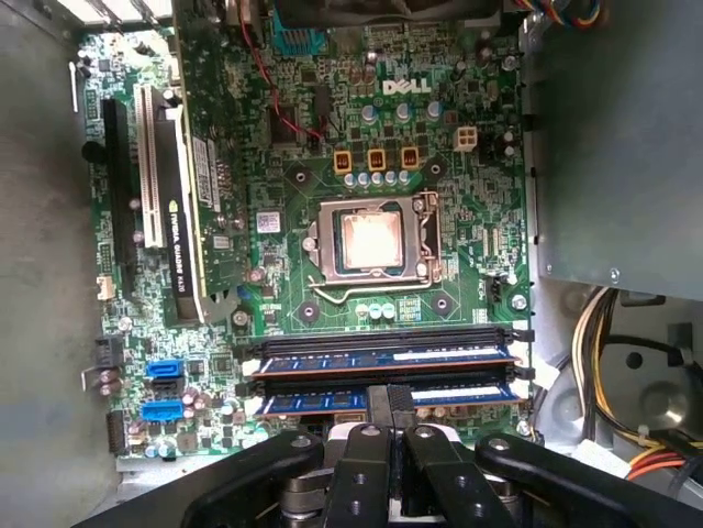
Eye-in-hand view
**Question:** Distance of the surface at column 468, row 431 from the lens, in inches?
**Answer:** 9.8 in

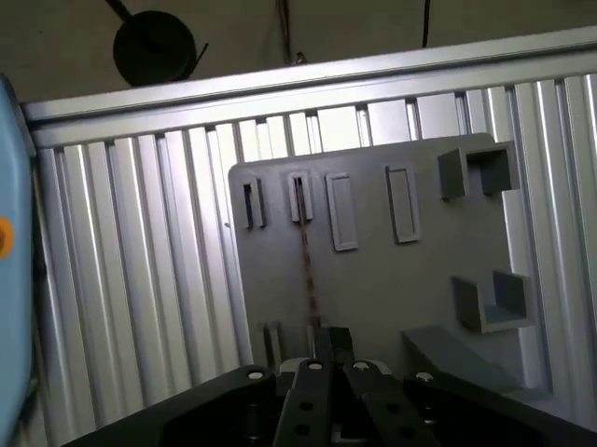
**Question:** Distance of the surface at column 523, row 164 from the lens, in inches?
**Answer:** 11.4 in

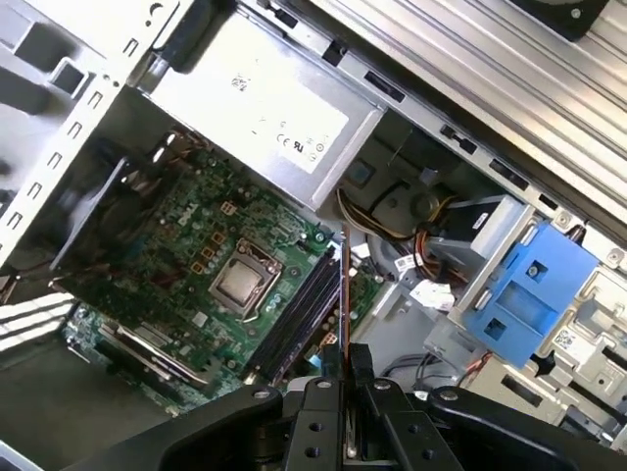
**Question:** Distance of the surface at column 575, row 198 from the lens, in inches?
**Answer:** 9.0 in

